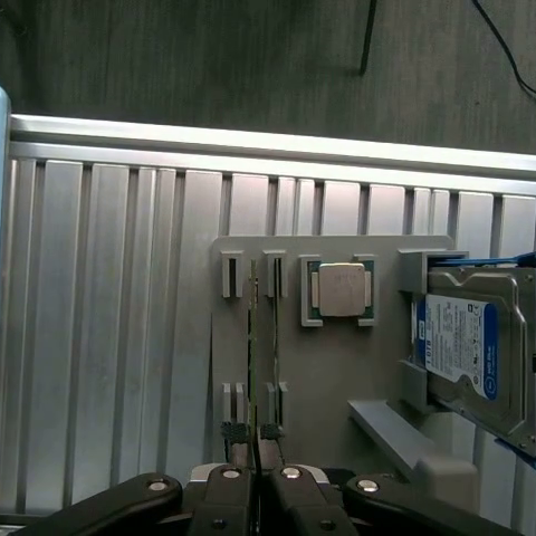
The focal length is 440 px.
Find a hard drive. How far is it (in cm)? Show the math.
Location: (497, 369)
Opposite edges: (494, 266), (494, 433)
Apparent span = 433 - 266 = 167 px
True span ≈ 10.0 cm
Depth = focal length × true span / apparent span = 440 × 10.0 / 167 = 26.3 cm
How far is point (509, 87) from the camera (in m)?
1.24
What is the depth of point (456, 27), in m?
1.24
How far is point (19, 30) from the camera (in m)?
1.19
